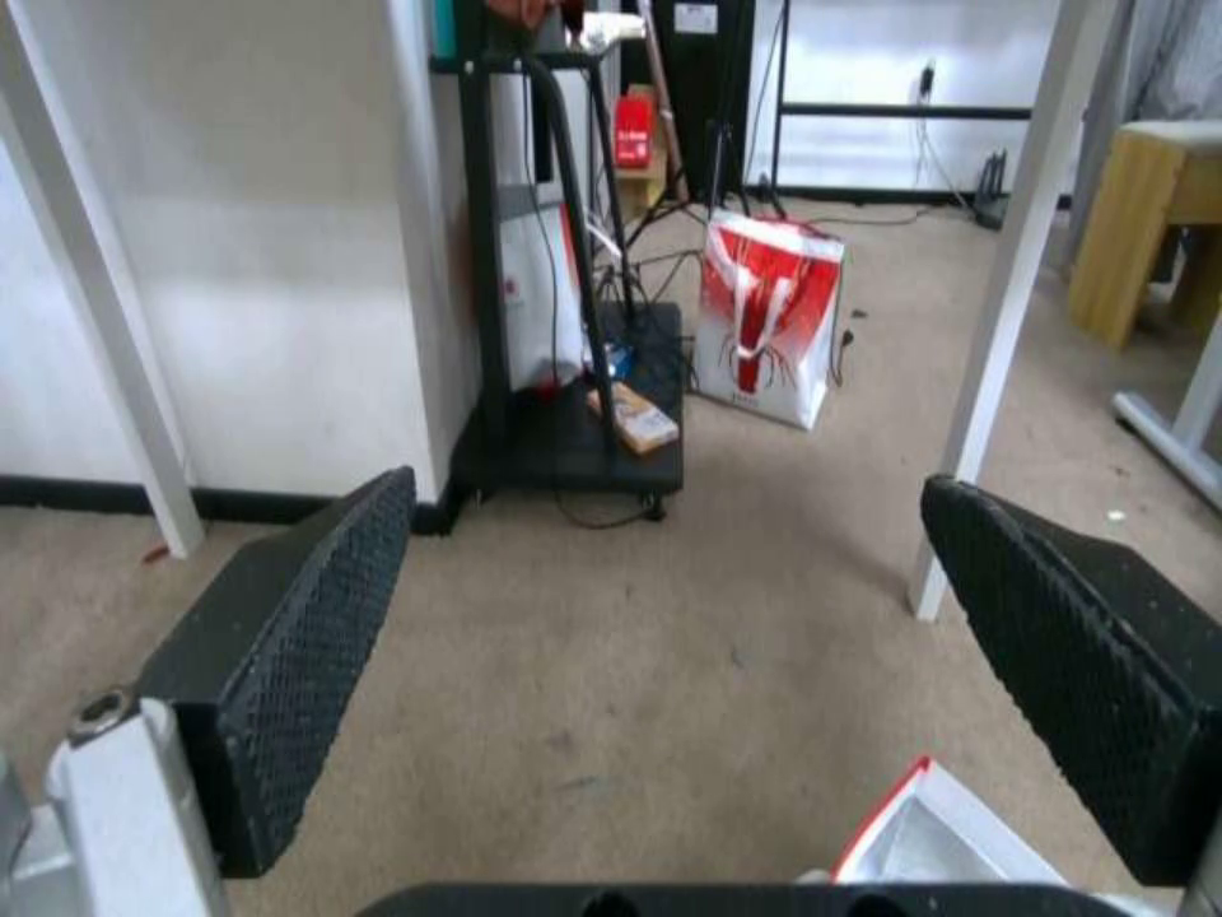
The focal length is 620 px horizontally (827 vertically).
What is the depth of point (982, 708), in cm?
81.6
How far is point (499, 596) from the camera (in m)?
0.973
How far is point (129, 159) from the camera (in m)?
0.861
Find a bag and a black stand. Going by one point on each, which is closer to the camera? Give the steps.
Bag: at (770, 284), depth ≈ 127.5 cm
Black stand: at (536, 441), depth ≈ 115.3 cm
Compare the depths: 115.3 < 127.5
Answer: black stand
